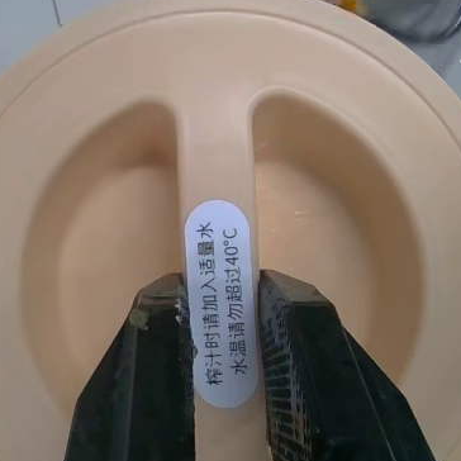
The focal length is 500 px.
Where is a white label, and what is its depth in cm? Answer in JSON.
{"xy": [221, 305], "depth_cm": 9.9}
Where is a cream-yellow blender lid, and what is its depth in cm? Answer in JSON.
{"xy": [198, 248], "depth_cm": 10.1}
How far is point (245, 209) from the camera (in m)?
0.103
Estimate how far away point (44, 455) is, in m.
0.101
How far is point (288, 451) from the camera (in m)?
0.074
